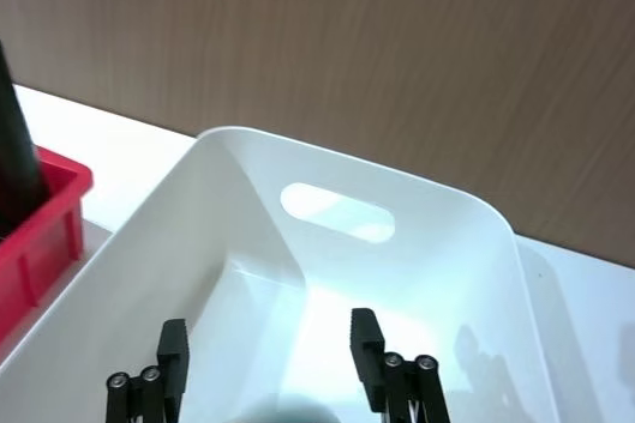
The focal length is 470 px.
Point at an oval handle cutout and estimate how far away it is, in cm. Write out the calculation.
Pixel: (315, 205)
Edges: (280, 194), (393, 230)
Span in pixels = √((393 − 280)² + (230 − 194)²) = 119 px
Real span ≈ 7.9 cm
Distance = focal length × real span ÷ span in pixels = 470 × 7.9 ÷ 119 = 31.2 cm
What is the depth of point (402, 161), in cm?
45.8
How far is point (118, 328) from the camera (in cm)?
19.4
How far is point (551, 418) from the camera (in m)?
0.17
